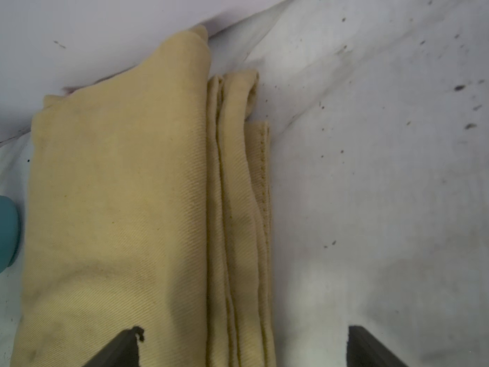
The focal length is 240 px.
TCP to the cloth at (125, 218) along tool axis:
7.0 centimeters
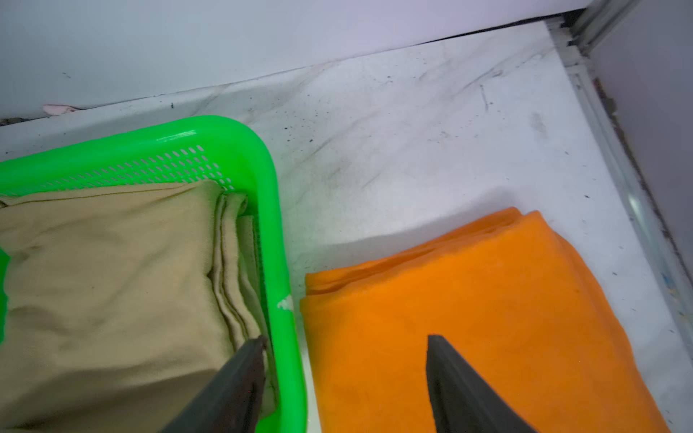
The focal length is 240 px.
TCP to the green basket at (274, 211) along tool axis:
10.8 centimeters
